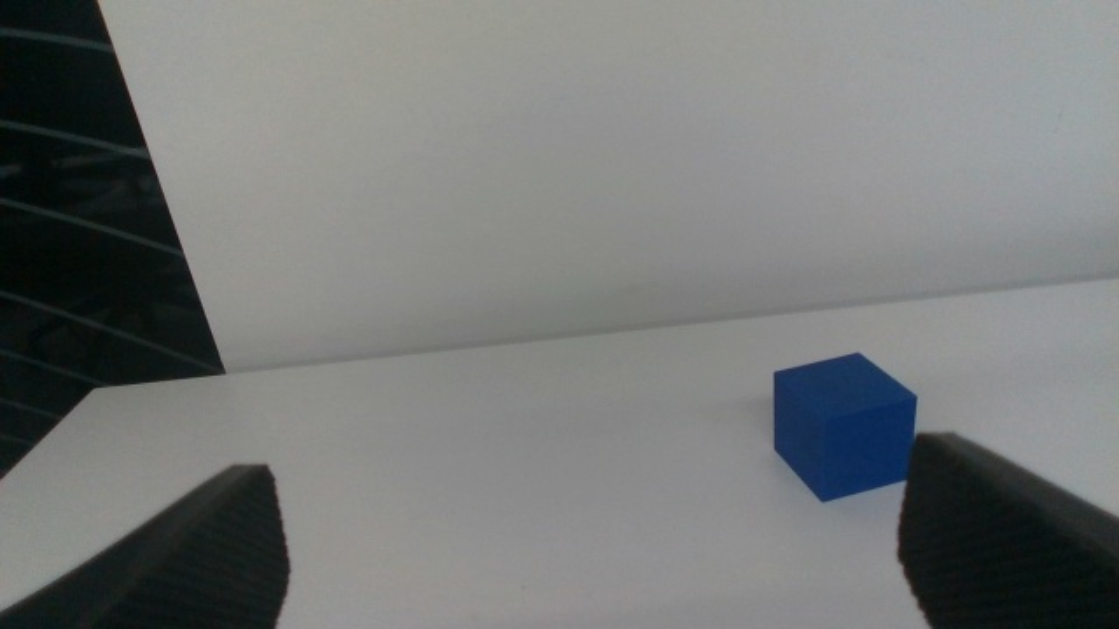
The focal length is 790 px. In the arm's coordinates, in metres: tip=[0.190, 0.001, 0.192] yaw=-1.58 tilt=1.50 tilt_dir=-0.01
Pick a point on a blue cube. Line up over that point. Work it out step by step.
Blue cube: at (843, 425)
Going straight down, the gripper lands: below the picture
Gap right in the picture ≈ 0.123 m
Gap up in the picture ≈ 0.226 m
Picture right, in the arm's axes = (cos(yaw), sin(yaw)) = (cos(-1.58), sin(-1.58)) = (-0.009, -1.000)
Picture up, in the arm's axes = (-sin(yaw), cos(yaw)) = (1.000, -0.009)
Move = gap right × picture right + gap up × picture up = 0.123 × (-0.009, -1.000) + 0.226 × (1.000, -0.009) = (0.225, -0.125) m
New position = tip + move = (0.190, 0.001) + (0.225, -0.125) = (0.415, -0.124) m
Length of the move = √(0.225² + (-0.125)²) = 0.257 m
Lined up before the move (within 0.02 m)? 0.257 ≥ 0.02, so no
